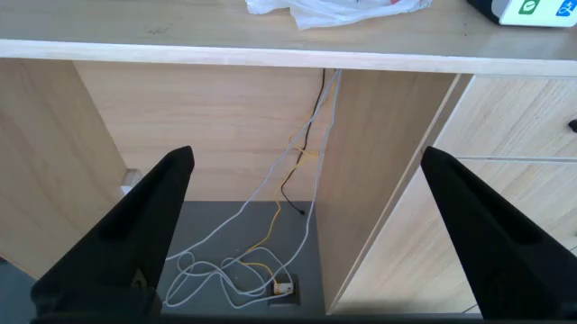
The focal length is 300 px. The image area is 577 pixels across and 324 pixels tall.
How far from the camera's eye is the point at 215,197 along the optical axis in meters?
1.284

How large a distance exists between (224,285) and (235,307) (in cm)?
8.6

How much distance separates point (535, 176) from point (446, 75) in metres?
0.220

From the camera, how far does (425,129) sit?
40.2 cm

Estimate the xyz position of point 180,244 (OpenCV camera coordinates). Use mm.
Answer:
(-420, 299, 1174)

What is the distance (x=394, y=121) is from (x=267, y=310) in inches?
32.63

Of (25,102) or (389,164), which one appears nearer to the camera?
(389,164)

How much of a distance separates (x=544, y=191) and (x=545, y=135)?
0.465 feet

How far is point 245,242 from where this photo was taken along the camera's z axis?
1.186 meters

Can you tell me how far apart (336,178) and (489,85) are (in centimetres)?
61.1

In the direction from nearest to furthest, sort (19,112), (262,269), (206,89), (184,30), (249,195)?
(184,30), (19,112), (206,89), (262,269), (249,195)

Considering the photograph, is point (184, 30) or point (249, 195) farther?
point (249, 195)

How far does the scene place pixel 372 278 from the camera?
0.723 metres

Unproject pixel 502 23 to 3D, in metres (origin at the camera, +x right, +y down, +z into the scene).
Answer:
(0.243, -0.164, 0.347)

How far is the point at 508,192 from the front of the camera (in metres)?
0.461

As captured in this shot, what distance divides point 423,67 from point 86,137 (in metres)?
0.934

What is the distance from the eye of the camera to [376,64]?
0.280 meters

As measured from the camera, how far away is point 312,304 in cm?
106.0

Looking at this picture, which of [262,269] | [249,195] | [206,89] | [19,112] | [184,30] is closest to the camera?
[184,30]

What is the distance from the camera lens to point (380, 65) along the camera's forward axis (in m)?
0.281

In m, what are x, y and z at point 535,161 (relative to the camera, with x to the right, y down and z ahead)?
(0.329, -0.008, 0.406)

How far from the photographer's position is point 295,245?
1188 millimetres

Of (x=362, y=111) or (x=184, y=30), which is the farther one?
(x=362, y=111)
